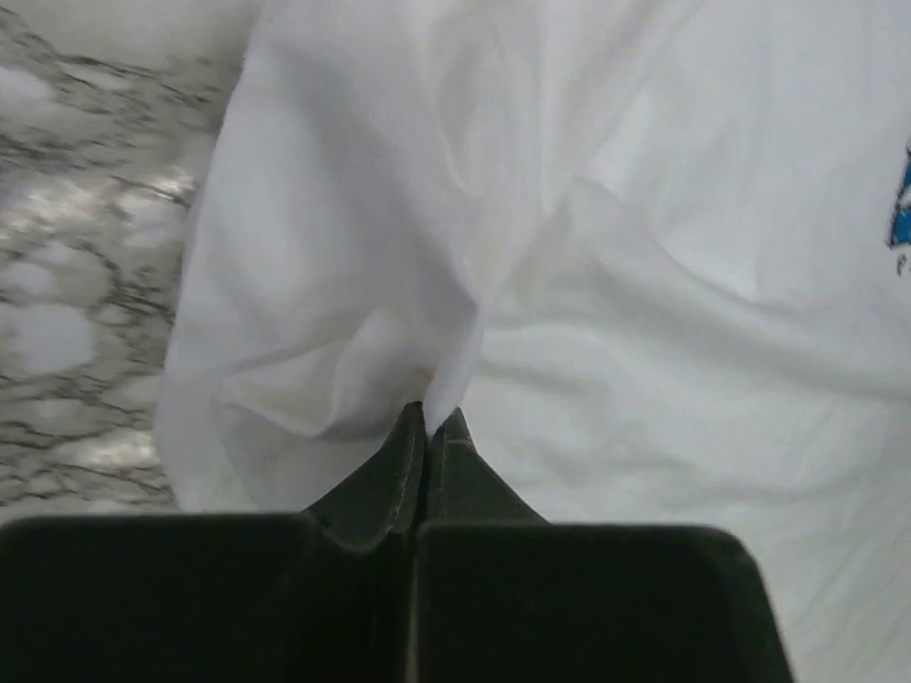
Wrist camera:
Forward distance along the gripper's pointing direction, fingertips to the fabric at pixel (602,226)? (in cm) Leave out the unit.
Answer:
7.8
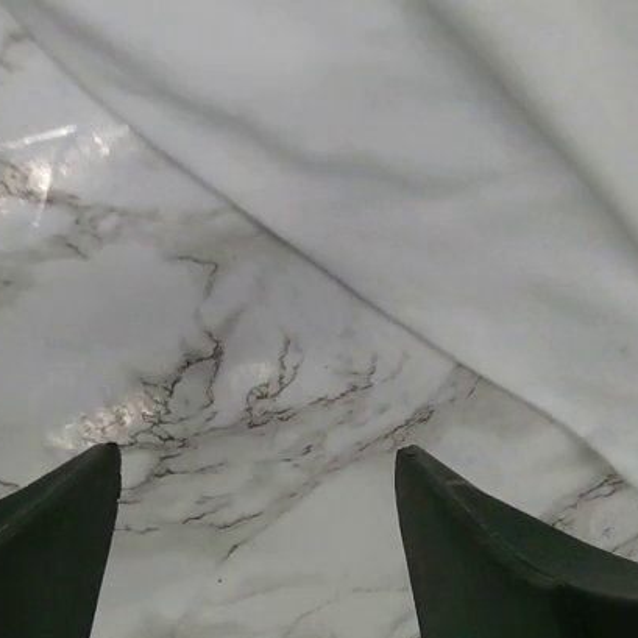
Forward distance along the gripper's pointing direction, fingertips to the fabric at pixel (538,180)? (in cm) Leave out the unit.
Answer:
9.5
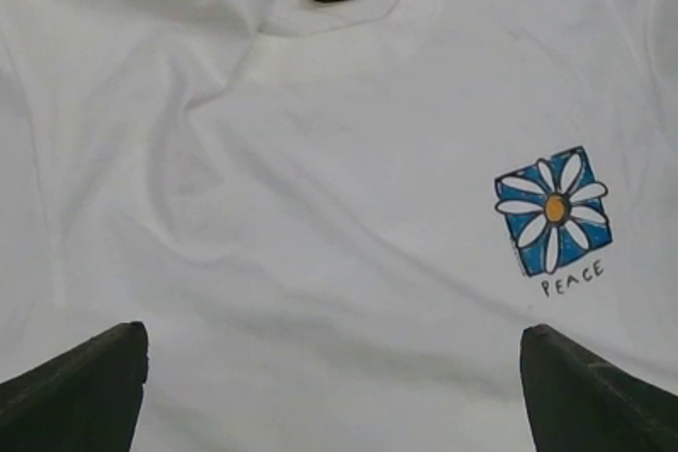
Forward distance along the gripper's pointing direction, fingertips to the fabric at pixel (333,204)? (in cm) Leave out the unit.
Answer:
18.6
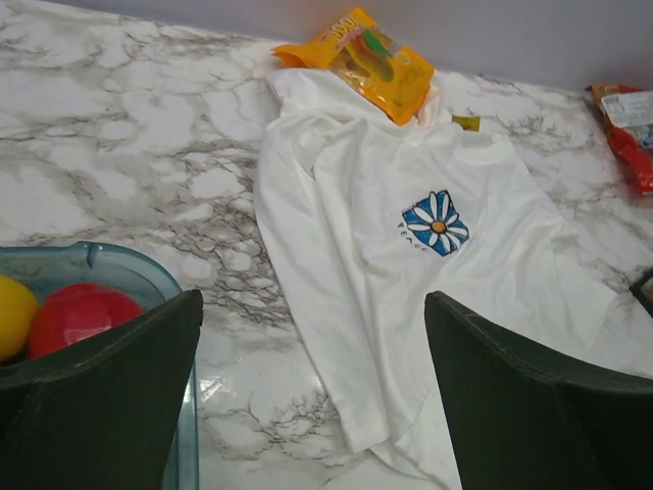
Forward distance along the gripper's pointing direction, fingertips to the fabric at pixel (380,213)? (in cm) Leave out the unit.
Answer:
24.3
